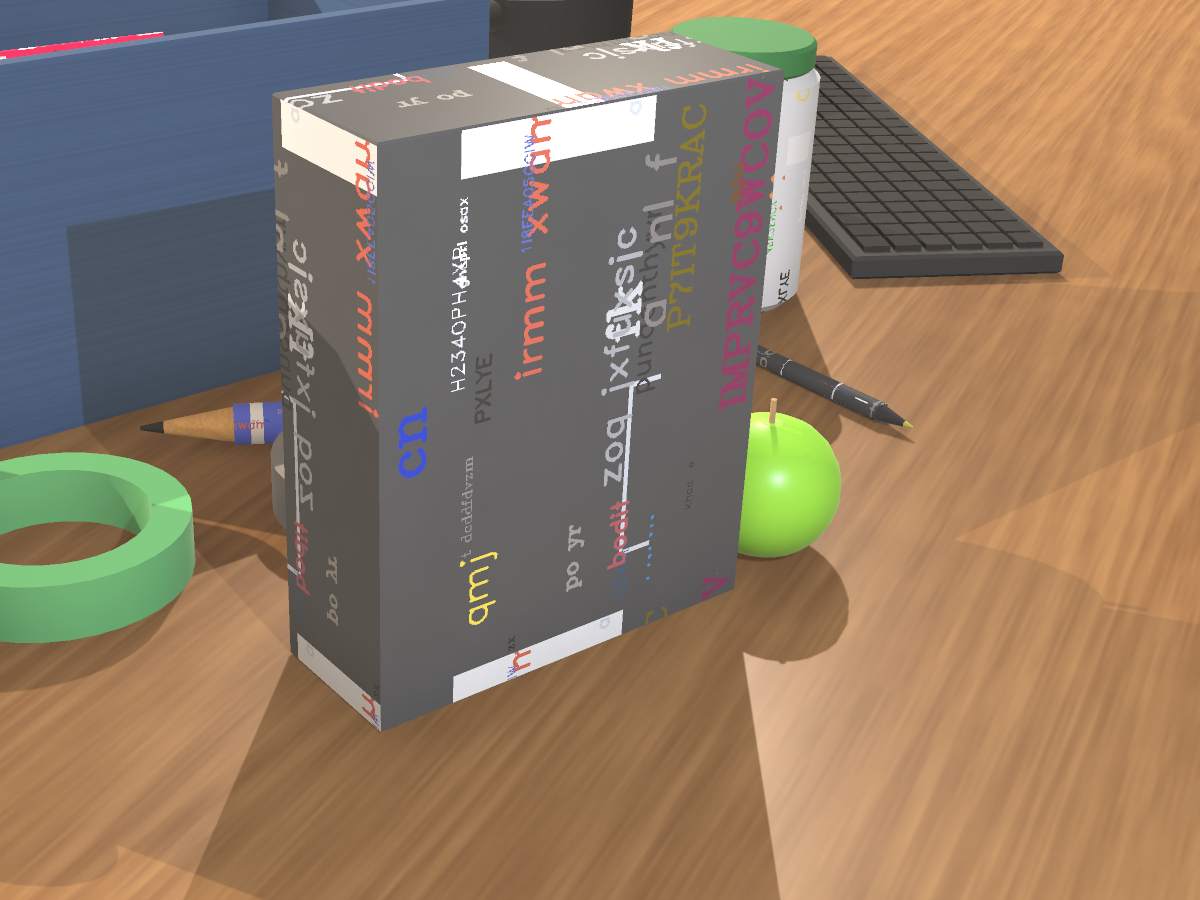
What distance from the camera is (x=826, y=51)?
1495 millimetres

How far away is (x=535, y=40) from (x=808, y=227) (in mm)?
246

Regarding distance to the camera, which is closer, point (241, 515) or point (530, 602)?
point (530, 602)

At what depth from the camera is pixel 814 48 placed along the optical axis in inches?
36.67

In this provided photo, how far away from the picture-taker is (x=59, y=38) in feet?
3.11

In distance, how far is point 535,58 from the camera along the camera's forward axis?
0.62 m

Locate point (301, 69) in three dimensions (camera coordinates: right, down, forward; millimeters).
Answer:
(-137, -175, 828)

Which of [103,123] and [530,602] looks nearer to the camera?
[530,602]

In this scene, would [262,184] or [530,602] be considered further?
[262,184]

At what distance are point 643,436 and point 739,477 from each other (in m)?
0.06

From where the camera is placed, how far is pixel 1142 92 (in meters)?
1.43

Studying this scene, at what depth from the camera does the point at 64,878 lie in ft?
1.80

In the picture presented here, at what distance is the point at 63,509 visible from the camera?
2.429ft

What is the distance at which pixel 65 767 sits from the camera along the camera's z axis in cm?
59.9

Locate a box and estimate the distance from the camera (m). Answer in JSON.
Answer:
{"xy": [515, 356], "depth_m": 0.596}

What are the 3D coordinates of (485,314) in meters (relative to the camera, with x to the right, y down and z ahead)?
(-0.037, -0.044, 0.580)

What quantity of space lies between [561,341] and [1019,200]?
649mm

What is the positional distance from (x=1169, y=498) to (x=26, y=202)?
1.698ft
